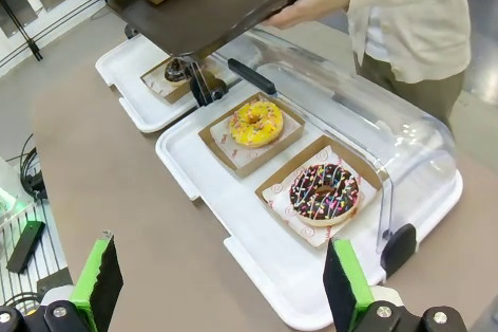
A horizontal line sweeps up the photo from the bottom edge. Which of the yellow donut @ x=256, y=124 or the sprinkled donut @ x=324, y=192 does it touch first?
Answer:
the sprinkled donut
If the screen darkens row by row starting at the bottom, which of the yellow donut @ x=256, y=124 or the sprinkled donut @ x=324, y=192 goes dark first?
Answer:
the sprinkled donut
